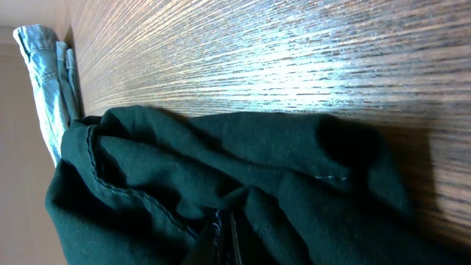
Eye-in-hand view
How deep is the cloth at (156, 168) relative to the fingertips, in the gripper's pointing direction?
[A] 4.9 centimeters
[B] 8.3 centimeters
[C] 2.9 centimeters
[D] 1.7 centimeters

[C]

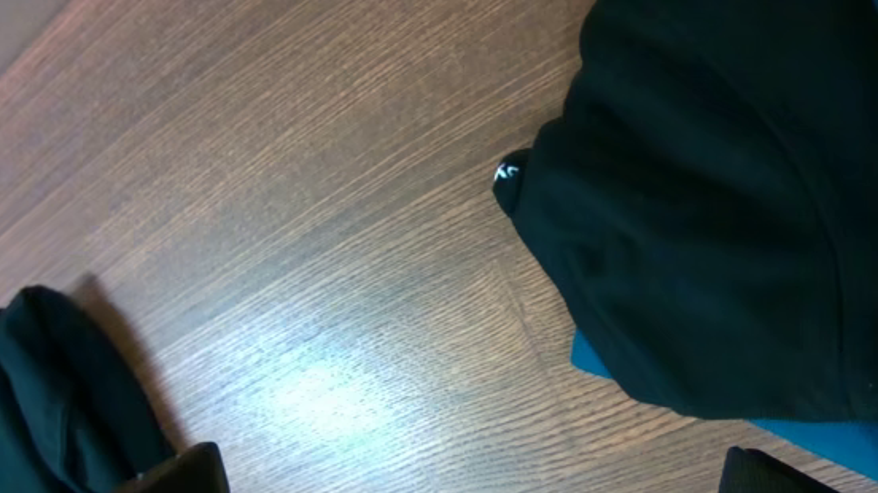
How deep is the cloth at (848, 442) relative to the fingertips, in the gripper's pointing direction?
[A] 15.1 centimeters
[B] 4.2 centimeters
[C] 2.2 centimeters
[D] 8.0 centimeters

[D]

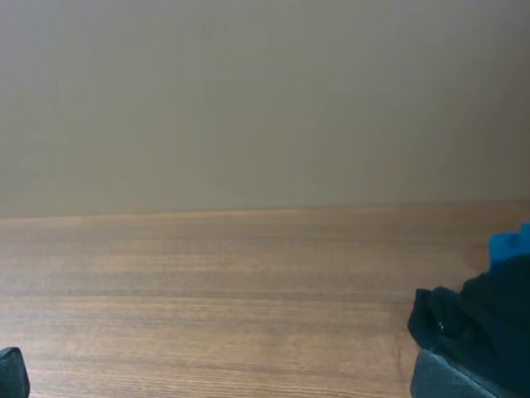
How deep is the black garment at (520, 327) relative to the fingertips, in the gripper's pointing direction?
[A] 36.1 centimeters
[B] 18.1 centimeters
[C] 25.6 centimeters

[B]

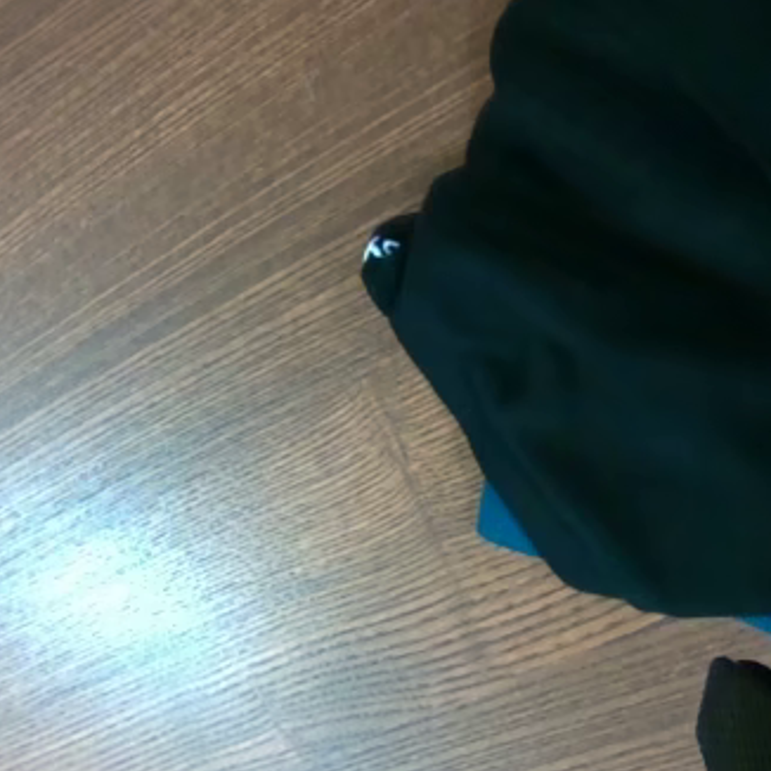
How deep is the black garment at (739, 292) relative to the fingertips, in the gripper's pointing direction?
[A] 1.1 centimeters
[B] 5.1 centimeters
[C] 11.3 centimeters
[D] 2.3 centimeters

[C]

